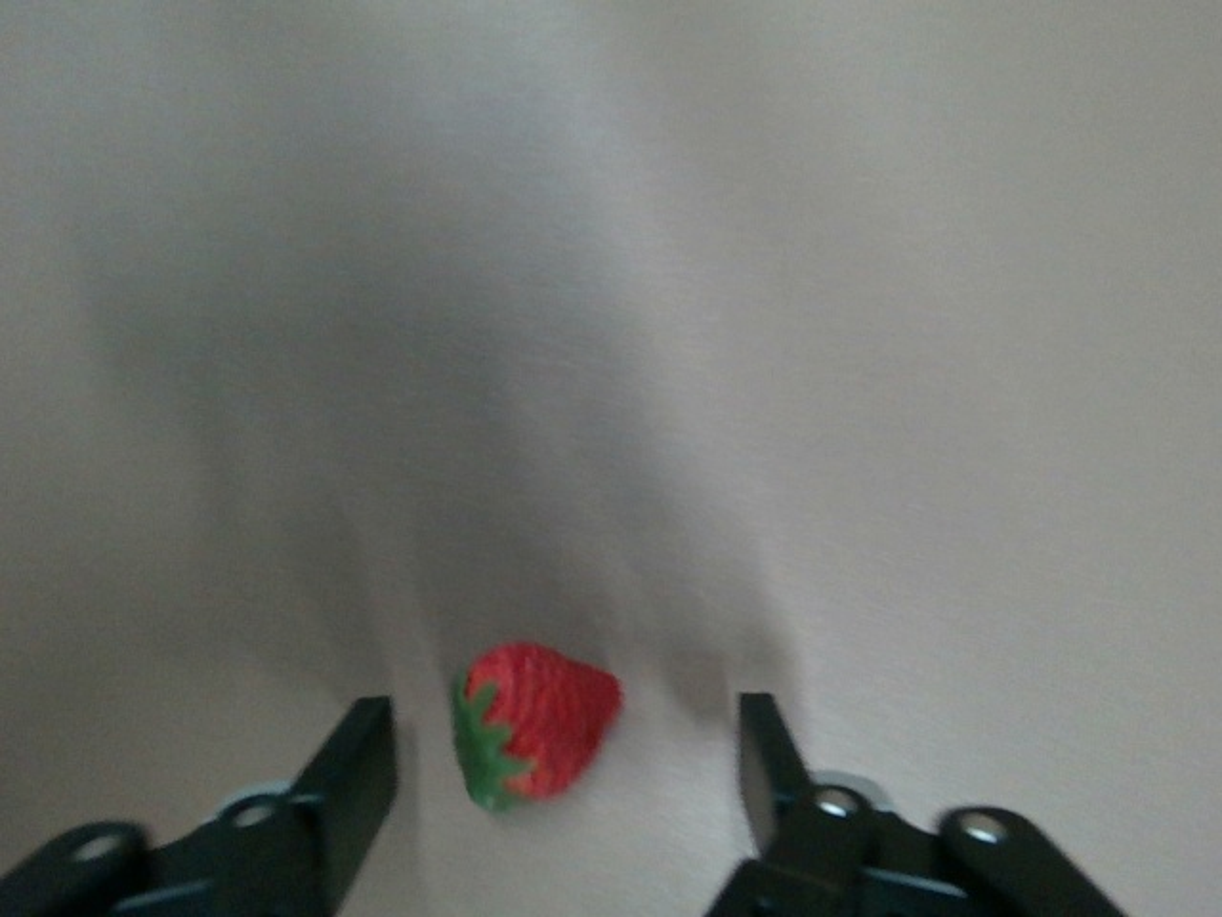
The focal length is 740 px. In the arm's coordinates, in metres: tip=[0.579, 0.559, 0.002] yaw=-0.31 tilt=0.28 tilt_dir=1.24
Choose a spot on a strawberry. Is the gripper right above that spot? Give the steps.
Strawberry: at (537, 707)
Spot straight below the gripper: (567, 730)
Error right in the picture ≈ -0.005 m
Error up in the picture ≈ 0.007 m
Picture right, in the arm's axes = (cos(yaw), sin(yaw)) = (cos(-0.31), sin(-0.31)) = (0.952, -0.305)
Picture up, in the arm's axes = (-sin(yaw), cos(yaw)) = (0.305, 0.952)
Move = error right × picture right + error up × picture up = -0.005 × (0.952, -0.305) + 0.007 × (0.305, 0.952) = (-0.003, 0.008) m
Target = tip + move = (0.579, 0.559) + (-0.003, 0.008) = (0.576, 0.567) m
Distance to move = √((-0.003)² + 0.008²) = 0.009 m
Lined up (within 0.02 m)? 0.009 < 0.02, so yes
